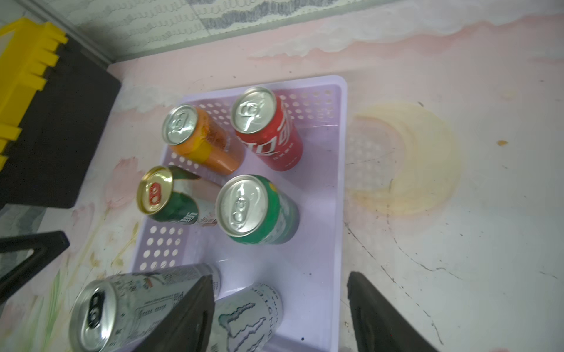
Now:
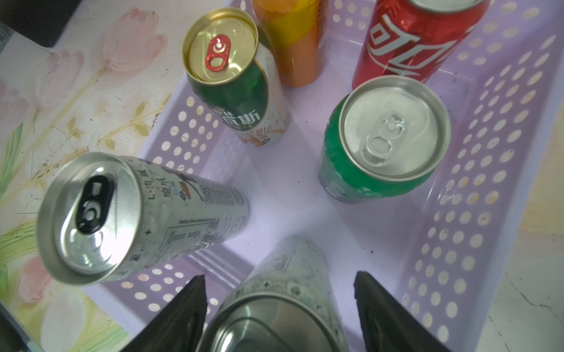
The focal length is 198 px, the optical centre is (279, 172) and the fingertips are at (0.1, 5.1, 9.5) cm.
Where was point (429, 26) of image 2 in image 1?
[254, 138]
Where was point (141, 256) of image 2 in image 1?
[121, 330]
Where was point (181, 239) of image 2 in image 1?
[150, 313]
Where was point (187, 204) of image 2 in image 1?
[150, 290]
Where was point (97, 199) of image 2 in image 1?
[96, 306]
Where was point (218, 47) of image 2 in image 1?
[154, 191]
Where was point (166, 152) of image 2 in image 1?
[148, 257]
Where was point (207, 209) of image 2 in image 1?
[169, 288]
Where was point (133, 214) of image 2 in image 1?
[113, 307]
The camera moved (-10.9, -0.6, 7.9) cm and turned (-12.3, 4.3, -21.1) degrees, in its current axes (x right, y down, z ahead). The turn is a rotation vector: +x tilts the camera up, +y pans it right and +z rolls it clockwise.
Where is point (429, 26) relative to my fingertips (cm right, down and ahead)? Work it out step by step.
Match in image 1: (254, 138)
Lens distortion: small
Without the rotation = (254, 138) rotated by (12.3, -4.3, 21.1) degrees = (260, 82)
Parallax in x = 260 - 429 = -169 px
Pixels from centre = 260 - 279 = -19 px
Depth = (focal length · move right - pixels from centre · move ahead) / parallax = (198 · (-10.9) - (-19) · 7.9) / (-169) = (-2158.2 - (-150.1)) / (-169) = -2008.1 / (-169) = 11.9 cm
Right of the camera ≈ 9.1 cm
Down from the camera ≈ -8.2 cm
Offset = (right, down, depth) - fingertips = (9.1, -8.2, 11.9) - (0.1, 5.1, 9.5) = (9.0, -13.3, 2.4) cm
If I closed now, would that point be between the fingertips? no
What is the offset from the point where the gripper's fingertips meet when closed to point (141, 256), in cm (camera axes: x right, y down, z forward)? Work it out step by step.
Match in image 1: (121, 330)
Lens distortion: small
Without the rotation = (121, 330) rotated by (12.3, -4.3, 21.1) degrees = (76, 215)
Parallax in x = 76 - 141 = -65 px
Pixels from centre = 76 - 279 = -203 px
Depth = (focal length · move right - pixels from centre · move ahead) / parallax = (198 · (-10.9) - (-203) · 7.9) / (-65) = (-2158.2 - (-1603.7)) / (-65) = -554.5 / (-65) = 8.5 cm
Right of the camera ≈ -5.9 cm
Down from the camera ≈ 3.4 cm
Offset = (right, down, depth) - fingertips = (-5.9, 3.4, 8.5) - (0.1, 5.1, 9.5) = (-6.0, -1.7, -1.0) cm
If I closed now, would that point be between the fingertips? no
